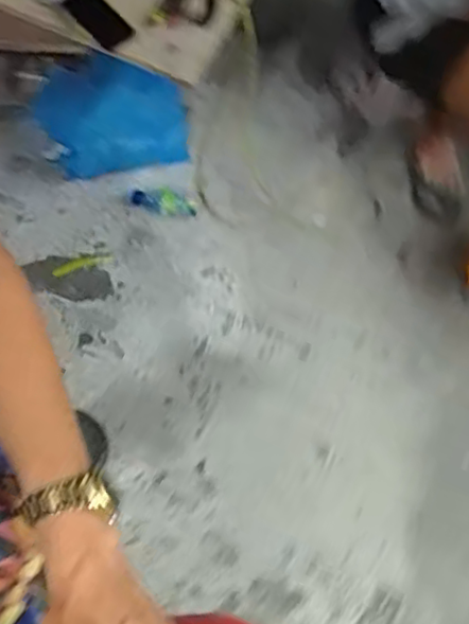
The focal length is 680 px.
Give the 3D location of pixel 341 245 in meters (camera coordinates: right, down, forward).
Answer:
(0.260, -0.162, 1.702)

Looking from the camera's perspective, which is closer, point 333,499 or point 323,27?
point 333,499

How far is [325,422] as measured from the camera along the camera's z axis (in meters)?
1.527

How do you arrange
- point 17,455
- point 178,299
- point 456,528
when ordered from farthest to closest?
1. point 178,299
2. point 456,528
3. point 17,455

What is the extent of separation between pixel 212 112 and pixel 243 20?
266 mm

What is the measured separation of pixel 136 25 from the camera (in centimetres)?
142.1

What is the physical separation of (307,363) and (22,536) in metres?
1.180

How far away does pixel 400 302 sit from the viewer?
1.661m

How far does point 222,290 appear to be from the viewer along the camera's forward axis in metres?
1.622

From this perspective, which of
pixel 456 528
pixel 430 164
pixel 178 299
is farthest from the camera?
pixel 430 164

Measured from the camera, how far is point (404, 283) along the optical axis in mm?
1689

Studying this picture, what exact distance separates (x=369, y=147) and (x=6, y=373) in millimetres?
1532

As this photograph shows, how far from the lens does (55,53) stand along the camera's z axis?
177.2 cm

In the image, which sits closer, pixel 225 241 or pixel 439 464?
pixel 439 464

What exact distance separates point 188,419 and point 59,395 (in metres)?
1.038

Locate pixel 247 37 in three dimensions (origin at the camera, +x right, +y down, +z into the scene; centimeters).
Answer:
(2.7, -59.8, 152.8)

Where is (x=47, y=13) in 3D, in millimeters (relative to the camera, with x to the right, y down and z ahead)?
(-381, -605, 1398)

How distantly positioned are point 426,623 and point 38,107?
4.968 feet

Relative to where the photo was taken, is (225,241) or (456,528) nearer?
(456,528)

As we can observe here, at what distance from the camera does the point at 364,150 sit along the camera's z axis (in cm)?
182.2

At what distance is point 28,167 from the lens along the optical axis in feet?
5.603

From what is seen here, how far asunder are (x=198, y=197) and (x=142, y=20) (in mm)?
417

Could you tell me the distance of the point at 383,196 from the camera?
178.4 centimetres
